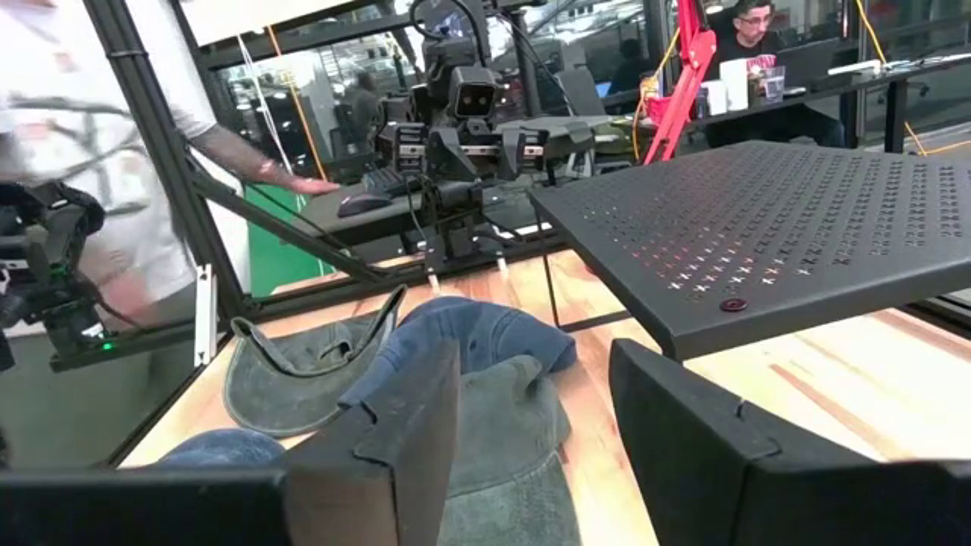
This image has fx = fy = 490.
Prompt: The distance from the gripper fingertips to the hat located at (510, 501) is what (inches)? Digits only.
Response: 7.9

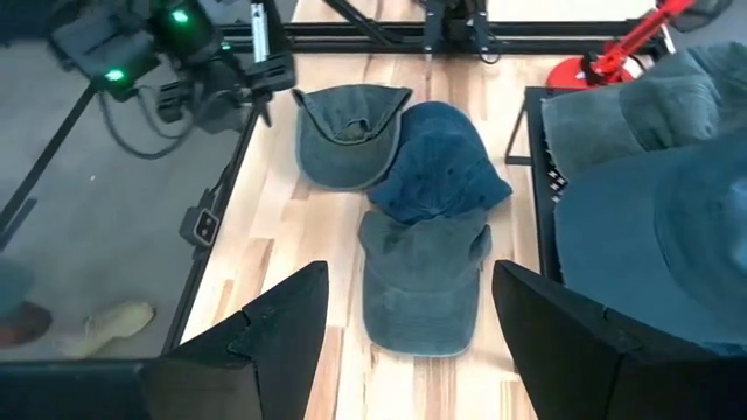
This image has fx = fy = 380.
Prompt: The distance from the gripper fingertips to the blue hat located at (651, 209) is what (inches)? Digits only.
Response: 9.9

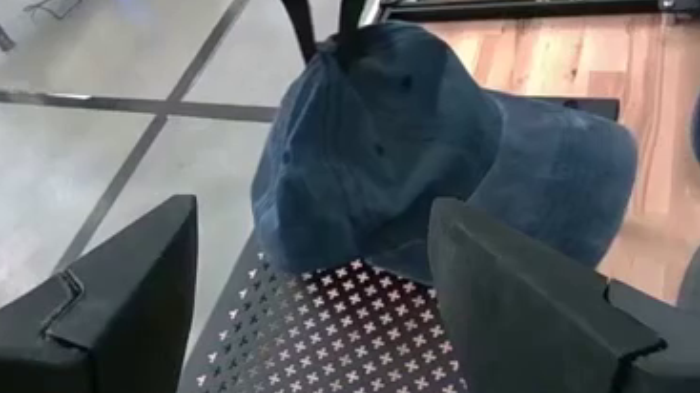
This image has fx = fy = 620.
Prompt: The distance from the gripper fingertips to the hat located at (395, 136) is what (inches)? Digits only.
Response: 11.5

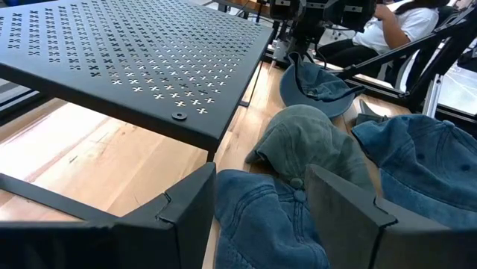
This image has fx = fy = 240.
Prompt: The distance from the gripper fingertips to the fabric located at (421, 150) is what (inches)? Digits only.
Response: 15.6

